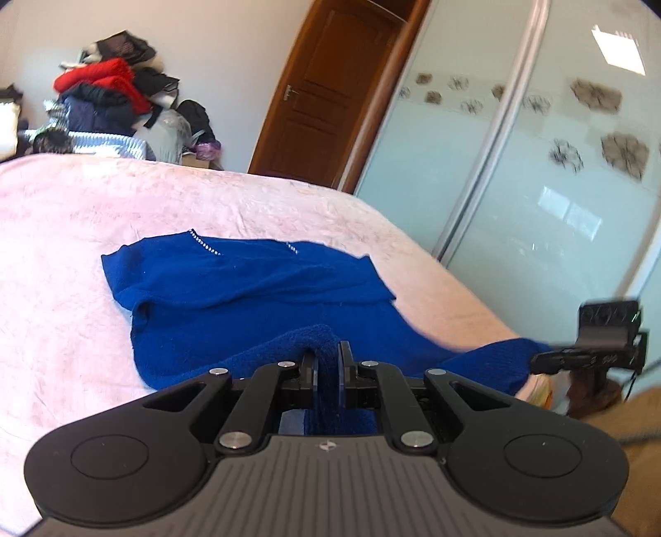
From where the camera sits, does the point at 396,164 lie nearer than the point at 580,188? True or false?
False
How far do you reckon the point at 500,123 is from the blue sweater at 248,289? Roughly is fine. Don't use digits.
One hundred twelve centimetres
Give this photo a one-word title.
Laundry
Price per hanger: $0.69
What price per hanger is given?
$0.69 per hanger
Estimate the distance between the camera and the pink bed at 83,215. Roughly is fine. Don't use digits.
Forty-one centimetres
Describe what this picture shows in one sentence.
A black gripper pinches part of a blue garment spread on a pink bed, with a second gripper at the right, a pile of clothes behind, and a wooden door and frosted glass panels in the background.
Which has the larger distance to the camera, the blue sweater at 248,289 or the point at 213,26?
The point at 213,26
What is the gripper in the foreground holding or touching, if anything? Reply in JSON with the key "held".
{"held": "blue garment"}
